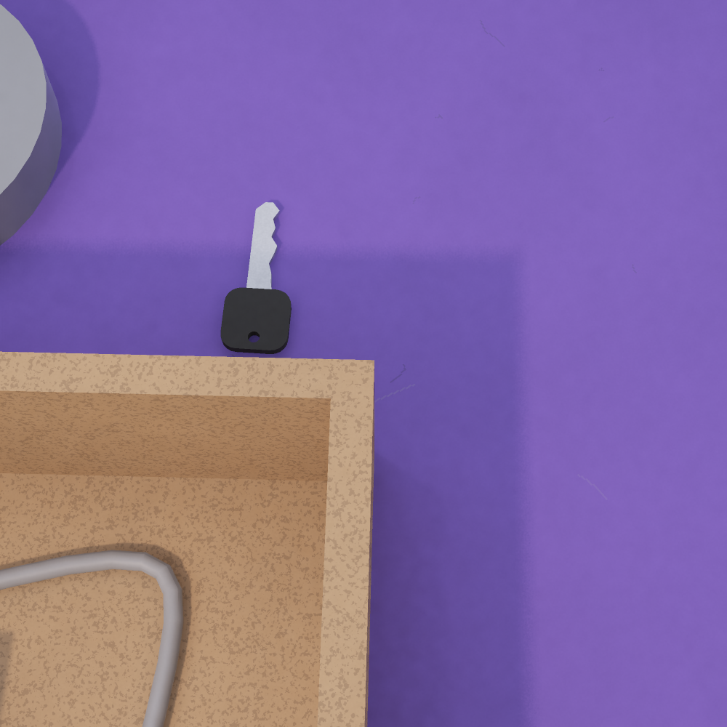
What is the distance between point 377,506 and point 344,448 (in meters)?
0.076

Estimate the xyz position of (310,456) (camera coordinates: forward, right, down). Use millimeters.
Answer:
(390, -16, 28)

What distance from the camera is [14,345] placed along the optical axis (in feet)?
1.425

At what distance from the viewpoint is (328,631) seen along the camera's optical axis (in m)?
0.321

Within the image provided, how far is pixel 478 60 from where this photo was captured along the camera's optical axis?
47.8 cm

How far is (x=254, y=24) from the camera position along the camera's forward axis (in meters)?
0.485

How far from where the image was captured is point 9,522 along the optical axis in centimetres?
40.7

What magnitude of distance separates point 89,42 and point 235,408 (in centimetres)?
19.6

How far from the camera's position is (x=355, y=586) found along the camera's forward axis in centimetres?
32.6

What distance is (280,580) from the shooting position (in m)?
0.399

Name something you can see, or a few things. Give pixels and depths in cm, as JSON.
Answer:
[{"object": "key", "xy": [258, 296], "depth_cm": 43.7}]

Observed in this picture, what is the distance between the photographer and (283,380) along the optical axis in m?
0.348

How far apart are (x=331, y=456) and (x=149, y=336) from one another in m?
0.120

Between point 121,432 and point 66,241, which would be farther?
point 66,241

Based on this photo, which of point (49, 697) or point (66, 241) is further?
point (66, 241)

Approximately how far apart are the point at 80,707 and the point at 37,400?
0.097 m

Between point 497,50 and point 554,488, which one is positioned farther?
point 497,50

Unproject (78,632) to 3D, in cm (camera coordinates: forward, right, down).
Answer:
(39.4, -8.7, 8.2)
